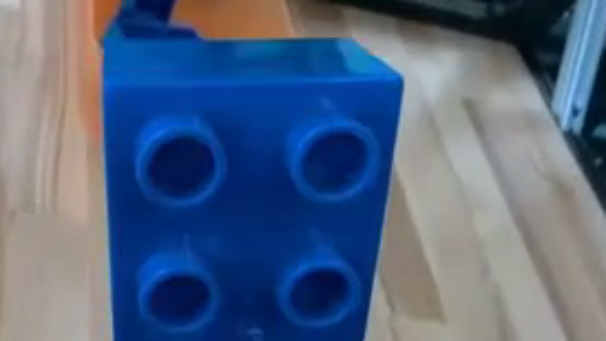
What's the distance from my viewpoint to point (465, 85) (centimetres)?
64.9 cm.
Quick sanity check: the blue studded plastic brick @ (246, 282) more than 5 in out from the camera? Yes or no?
No.
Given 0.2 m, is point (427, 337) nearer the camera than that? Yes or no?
No.
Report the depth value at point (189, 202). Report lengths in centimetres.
7.8 cm.
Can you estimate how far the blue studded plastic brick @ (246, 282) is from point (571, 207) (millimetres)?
551 mm.
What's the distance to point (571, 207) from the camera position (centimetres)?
59.5 cm.
